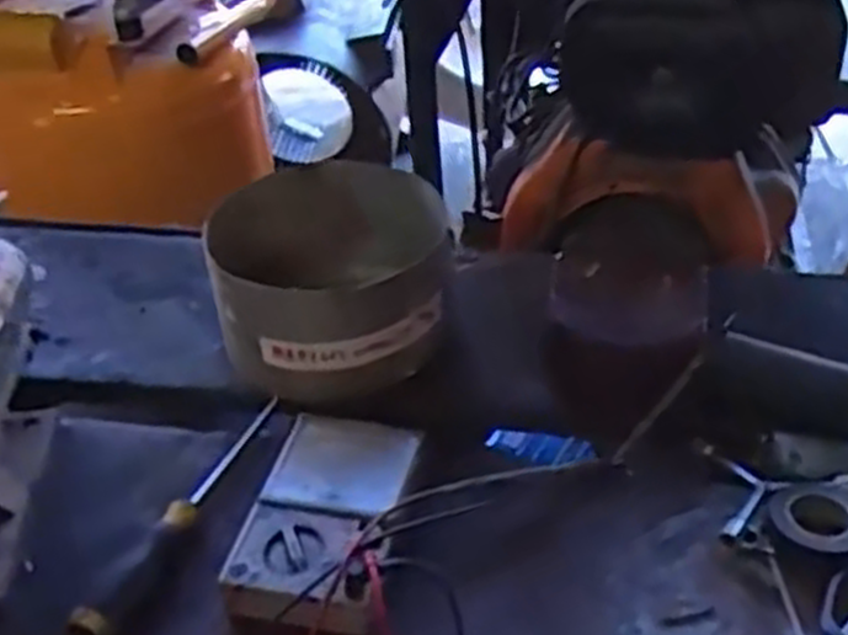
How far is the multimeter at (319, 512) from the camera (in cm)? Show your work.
Edges: (346, 419), (286, 624)
True size ~ 13.4 cm
Apparent size = sqrt((346 - 286)**2 + (624 - 419)**2) = 214 px
Focal length ~ 990 px
Depth = focal length * true size / apparent size = 990 * 13.4 / 214 = 62.0 cm
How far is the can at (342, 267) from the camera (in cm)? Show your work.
Edges: (205, 262), (452, 262)
True size ~ 18.8 cm
Apparent size = 452 - 205 = 247 px
Depth = focal length * true size / apparent size = 990 * 18.8 / 247 = 75.4 cm
